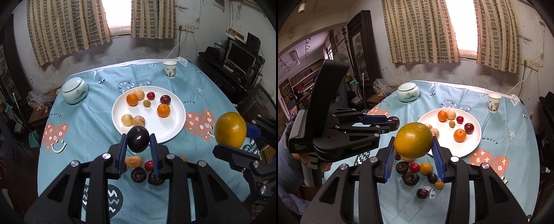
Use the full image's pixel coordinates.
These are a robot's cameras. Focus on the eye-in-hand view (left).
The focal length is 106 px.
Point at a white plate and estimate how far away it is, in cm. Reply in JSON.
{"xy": [172, 127], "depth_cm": 33.2}
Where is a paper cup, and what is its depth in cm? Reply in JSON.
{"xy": [170, 69], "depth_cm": 48.5}
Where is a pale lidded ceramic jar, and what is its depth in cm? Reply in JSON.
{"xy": [74, 90], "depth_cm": 39.5}
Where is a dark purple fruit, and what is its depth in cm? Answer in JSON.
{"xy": [138, 140], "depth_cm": 11.5}
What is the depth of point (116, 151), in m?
0.087
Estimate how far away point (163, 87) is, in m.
0.476
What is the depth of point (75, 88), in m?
0.396
